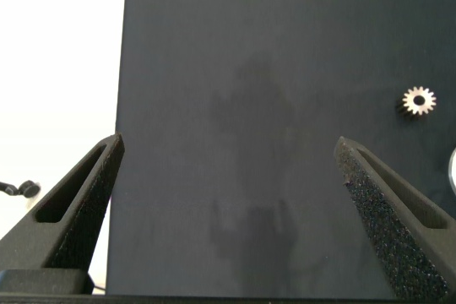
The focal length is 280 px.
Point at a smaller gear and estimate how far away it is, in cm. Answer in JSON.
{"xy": [418, 102], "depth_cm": 39.8}
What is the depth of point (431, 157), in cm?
39.8
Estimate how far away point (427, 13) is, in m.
0.434
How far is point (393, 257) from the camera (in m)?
0.085
